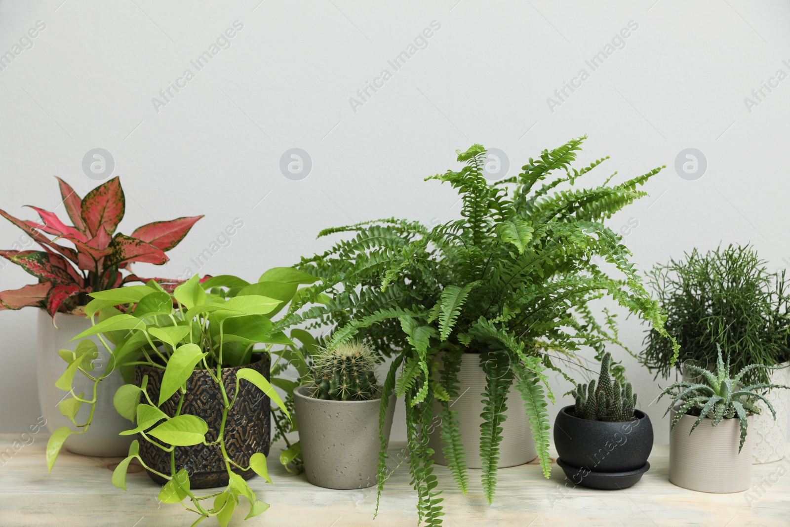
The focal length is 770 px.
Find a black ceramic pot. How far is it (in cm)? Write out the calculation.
Position in the image: (210, 411)
Endpoints: (147, 465), (267, 378)
Apparent size = √((267 - 147)² + (465 - 378)²) = 148 px
True size ≈ 17.9 cm
Distance = focal length · true size / apparent size = 770 · 17.9 / 148 = 93.1 cm
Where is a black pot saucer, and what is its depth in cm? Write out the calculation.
Position in the image: (603, 477)
Endpoints: (565, 474), (640, 479)
Apparent size = √((640 - 565)² + (479 - 474)²) = 75 px
True size ≈ 9.4 cm
Distance = focal length · true size / apparent size = 770 · 9.4 / 75 = 96.5 cm
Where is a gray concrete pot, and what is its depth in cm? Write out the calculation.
Position in the image: (340, 439)
Endpoints: (303, 387), (364, 487)
Apparent size = √((364 - 303)² + (487 - 387)²) = 117 px
True size ≈ 14.6 cm
Distance = focal length · true size / apparent size = 770 · 14.6 / 117 = 96.1 cm
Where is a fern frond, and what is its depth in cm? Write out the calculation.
Position in the image: (493, 416)
Endpoints: (488, 502), (497, 353)
Apparent size = √((497 - 488)² + (502 - 353)²) = 149 px
True size ≈ 18.0 cm
Distance = focal length · true size / apparent size = 770 · 18.0 / 149 = 93.0 cm
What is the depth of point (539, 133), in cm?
125.4
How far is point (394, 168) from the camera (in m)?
1.26
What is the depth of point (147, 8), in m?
1.24
